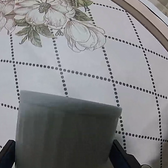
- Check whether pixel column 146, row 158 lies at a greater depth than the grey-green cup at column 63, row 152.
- Yep.
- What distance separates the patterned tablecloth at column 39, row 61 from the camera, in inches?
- About 6.1 in.
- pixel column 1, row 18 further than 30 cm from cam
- Nope.
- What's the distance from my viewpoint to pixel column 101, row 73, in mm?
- About 156 mm.
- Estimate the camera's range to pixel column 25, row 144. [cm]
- About 7.3 cm.
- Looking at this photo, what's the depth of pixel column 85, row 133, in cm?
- About 7.3 cm.
